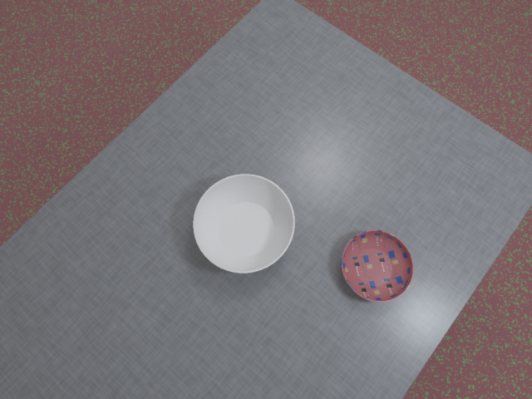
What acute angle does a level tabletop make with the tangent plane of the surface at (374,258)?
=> 0°.
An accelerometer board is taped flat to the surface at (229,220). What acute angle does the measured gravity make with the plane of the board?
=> 90°.
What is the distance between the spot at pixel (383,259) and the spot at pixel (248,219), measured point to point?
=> 31.3 cm.
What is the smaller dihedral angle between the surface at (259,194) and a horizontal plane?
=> 49°.
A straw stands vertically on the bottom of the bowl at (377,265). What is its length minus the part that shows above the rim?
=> 3.4 cm.
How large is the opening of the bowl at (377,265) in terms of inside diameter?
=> 14.7 cm.
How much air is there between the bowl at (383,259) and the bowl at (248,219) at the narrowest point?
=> 11.5 cm.
